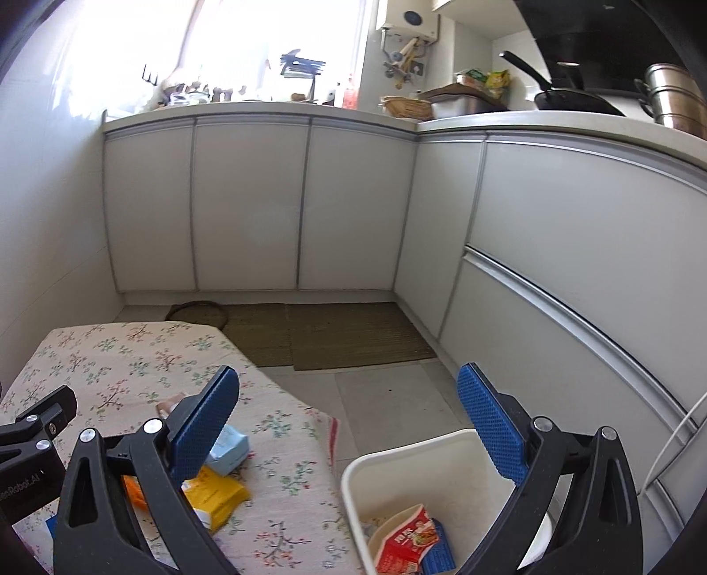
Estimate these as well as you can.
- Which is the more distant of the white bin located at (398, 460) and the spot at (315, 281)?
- the spot at (315, 281)
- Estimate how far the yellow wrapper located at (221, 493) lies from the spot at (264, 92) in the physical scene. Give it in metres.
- around 1.636 m
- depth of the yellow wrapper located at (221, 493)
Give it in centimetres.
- around 20.3 cm
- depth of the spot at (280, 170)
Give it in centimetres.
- around 83.4 cm
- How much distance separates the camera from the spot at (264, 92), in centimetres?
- around 113.9 cm
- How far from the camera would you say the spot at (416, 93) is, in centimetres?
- around 116.1 cm
